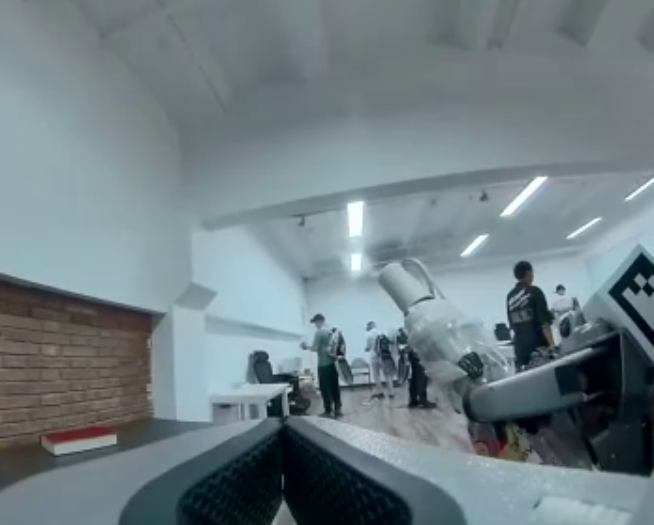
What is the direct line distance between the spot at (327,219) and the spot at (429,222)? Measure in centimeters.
Around 198.7 cm.
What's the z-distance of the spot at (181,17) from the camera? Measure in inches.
That's 57.7 in.
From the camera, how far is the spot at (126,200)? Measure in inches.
Somewhere near 59.9 in.
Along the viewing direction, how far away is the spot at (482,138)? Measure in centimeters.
It's 201.7 cm away.
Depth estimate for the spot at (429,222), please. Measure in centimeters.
518.9 cm from the camera.
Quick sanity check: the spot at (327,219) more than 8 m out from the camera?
No
